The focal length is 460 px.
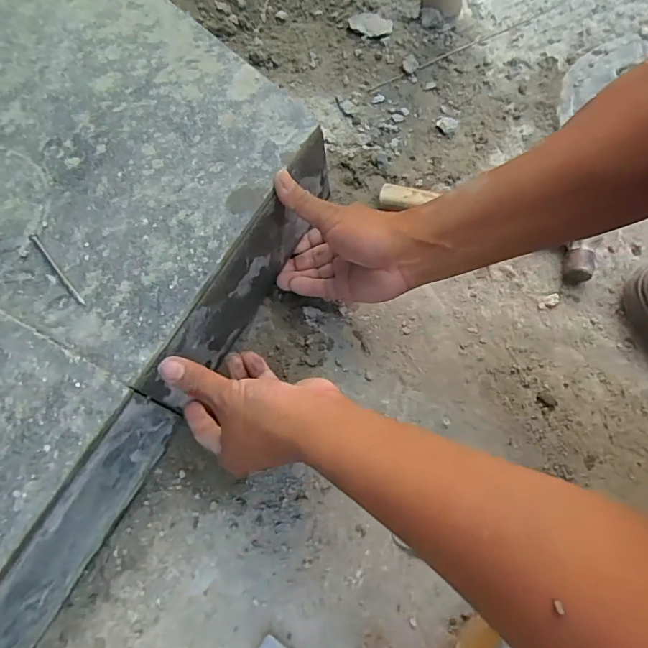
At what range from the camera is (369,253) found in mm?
363

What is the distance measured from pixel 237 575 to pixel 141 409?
15.2 centimetres

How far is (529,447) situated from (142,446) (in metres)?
0.348

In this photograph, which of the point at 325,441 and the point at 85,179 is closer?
the point at 325,441

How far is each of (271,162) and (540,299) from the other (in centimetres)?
33.3

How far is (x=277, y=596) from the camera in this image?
1.171ft

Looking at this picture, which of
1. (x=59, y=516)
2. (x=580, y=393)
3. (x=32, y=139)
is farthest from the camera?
(x=580, y=393)

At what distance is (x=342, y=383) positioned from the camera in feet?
1.390

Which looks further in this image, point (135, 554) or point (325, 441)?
point (135, 554)

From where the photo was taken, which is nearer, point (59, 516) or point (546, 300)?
point (59, 516)

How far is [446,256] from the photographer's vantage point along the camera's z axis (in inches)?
13.97

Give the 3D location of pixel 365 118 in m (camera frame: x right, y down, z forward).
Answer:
(0.058, -0.289, 0.650)

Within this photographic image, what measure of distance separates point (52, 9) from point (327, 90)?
0.348 m

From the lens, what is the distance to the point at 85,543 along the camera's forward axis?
0.347 m

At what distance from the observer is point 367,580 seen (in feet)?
1.181

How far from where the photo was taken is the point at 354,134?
0.637 metres

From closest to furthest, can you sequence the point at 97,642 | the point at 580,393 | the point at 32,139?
the point at 97,642, the point at 32,139, the point at 580,393

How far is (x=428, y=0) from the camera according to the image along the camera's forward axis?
695mm

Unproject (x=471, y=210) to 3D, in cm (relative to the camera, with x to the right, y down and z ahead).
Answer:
(10.8, -8.3, 33.6)

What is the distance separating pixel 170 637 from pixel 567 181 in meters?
0.441

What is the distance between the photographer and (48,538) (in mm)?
300

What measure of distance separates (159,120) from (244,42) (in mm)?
406

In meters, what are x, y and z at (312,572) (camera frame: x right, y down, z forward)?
(-0.009, 0.195, 0.362)
